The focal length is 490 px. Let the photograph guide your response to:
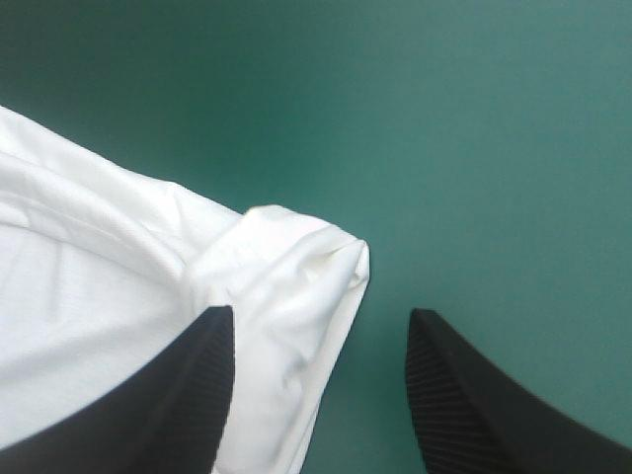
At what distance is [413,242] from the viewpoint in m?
0.290

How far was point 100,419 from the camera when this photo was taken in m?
0.072

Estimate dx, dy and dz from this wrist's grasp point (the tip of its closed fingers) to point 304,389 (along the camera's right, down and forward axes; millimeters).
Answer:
(-7, 67, 154)

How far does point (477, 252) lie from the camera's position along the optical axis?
11.15 inches

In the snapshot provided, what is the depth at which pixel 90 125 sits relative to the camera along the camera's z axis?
1.140 ft

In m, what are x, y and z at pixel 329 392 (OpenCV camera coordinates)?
(0.008, 0.102, 0.280)

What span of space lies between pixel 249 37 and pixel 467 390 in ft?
1.015

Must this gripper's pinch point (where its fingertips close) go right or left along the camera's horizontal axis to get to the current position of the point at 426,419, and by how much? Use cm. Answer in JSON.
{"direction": "right", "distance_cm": 2.2}

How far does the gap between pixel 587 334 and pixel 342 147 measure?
0.174m

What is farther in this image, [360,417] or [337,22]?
[337,22]

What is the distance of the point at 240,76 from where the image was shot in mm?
336

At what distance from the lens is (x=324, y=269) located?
11.18 inches

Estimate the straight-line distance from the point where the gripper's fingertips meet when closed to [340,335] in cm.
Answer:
16.4

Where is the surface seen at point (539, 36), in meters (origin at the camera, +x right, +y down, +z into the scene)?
(0.139, -0.110, 0.304)

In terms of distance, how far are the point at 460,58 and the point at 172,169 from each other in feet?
0.659

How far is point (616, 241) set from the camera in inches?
10.72

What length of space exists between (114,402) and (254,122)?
265 millimetres

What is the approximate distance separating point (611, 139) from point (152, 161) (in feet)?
0.937

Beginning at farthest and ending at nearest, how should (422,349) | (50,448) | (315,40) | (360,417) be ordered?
(315,40) → (360,417) → (422,349) → (50,448)

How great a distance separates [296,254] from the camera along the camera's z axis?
0.288 meters

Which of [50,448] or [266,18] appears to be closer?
[50,448]

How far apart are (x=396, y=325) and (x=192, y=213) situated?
147 millimetres

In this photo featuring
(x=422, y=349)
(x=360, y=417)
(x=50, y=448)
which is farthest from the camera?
(x=360, y=417)

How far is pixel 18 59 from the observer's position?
0.372 m

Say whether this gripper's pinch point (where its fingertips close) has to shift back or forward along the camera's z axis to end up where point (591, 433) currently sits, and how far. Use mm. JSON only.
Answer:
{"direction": "back", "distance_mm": 52}

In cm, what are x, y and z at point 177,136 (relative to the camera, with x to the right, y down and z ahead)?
(-9.4, -5.3, 33.4)

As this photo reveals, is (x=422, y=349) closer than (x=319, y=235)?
Yes
